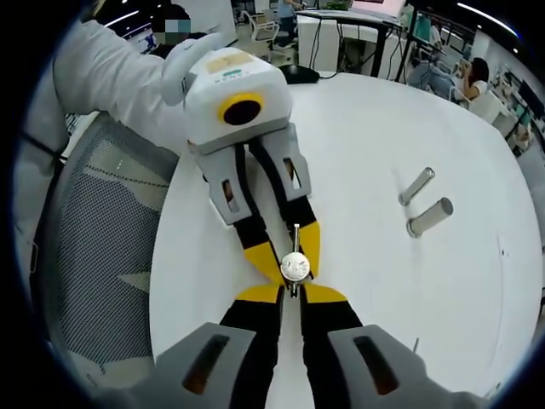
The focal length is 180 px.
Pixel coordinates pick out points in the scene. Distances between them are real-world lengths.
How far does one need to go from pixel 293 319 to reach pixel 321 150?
8.12 inches

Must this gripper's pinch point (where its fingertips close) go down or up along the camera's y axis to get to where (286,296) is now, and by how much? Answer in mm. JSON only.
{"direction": "down", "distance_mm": 26}

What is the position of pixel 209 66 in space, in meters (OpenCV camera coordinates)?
(-0.041, -0.078, 0.071)

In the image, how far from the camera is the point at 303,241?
13.7cm

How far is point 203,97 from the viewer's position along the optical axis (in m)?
0.07

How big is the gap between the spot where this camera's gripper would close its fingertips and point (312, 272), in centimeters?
2.6

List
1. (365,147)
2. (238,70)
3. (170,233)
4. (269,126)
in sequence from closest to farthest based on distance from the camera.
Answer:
(238,70) → (269,126) → (170,233) → (365,147)

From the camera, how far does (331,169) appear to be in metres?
0.22

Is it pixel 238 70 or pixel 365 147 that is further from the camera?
pixel 365 147

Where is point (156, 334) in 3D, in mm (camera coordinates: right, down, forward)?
(-157, 159, 136)

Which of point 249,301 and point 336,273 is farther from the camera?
point 336,273

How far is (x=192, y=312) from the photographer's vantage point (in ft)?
0.50

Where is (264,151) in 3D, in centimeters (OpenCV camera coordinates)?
(-1.5, -4.3, 13.8)

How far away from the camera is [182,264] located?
0.18 meters

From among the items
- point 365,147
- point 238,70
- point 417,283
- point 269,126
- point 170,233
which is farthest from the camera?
point 365,147

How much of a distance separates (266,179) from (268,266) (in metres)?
0.12

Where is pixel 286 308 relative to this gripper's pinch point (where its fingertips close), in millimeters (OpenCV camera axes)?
(-1, 37, 27)

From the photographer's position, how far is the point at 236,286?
16.5 centimetres

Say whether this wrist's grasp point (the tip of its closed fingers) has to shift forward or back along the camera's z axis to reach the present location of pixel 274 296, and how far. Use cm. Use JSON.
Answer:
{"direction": "back", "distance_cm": 3.7}

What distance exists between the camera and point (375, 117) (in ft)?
0.86

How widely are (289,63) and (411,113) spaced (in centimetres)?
255.0

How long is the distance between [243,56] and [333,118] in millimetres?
222

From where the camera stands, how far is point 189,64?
2.79 inches

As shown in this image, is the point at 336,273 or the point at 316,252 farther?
the point at 336,273

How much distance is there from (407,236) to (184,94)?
247mm

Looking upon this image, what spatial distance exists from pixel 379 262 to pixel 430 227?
0.229 ft

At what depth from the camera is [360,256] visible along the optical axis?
16.9 cm
